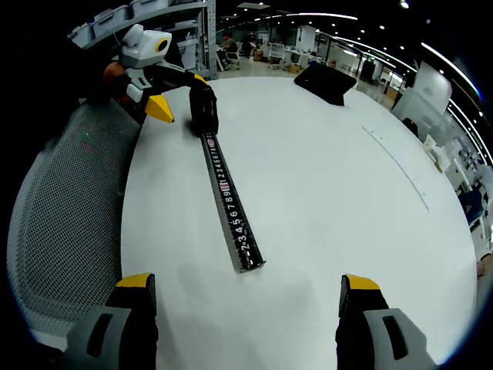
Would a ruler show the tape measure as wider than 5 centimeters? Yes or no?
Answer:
No.
